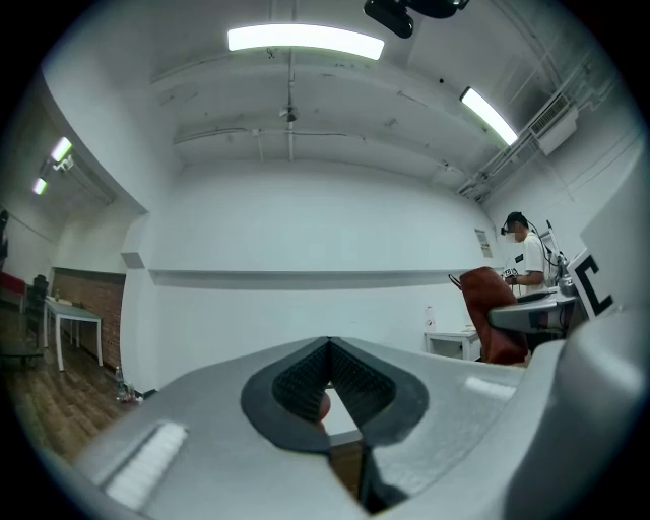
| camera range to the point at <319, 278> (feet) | 4.7 |
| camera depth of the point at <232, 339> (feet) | 3.7 |
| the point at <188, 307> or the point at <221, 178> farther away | point at <221, 178> |
